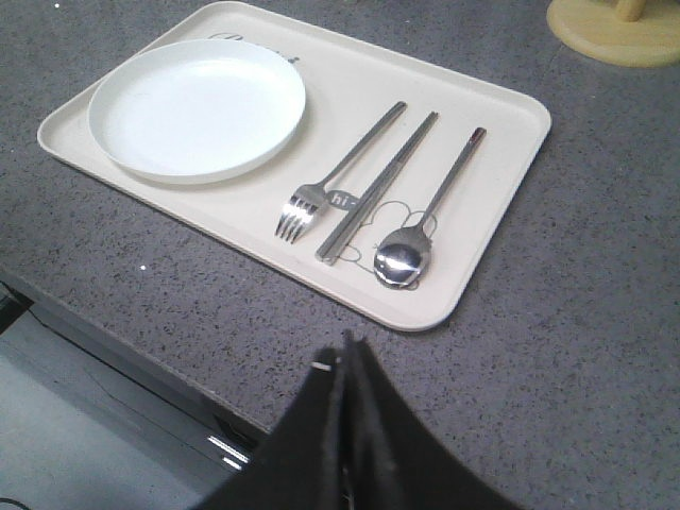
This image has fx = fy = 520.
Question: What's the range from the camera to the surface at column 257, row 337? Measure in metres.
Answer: 0.345 metres

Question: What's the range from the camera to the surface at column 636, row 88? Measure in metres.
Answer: 0.493 metres

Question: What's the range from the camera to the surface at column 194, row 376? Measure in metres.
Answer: 0.329 metres

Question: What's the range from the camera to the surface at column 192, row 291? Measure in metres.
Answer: 0.365 metres

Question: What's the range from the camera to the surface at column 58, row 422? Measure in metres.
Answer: 1.168 metres

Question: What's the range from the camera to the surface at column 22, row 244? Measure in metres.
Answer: 0.391 metres

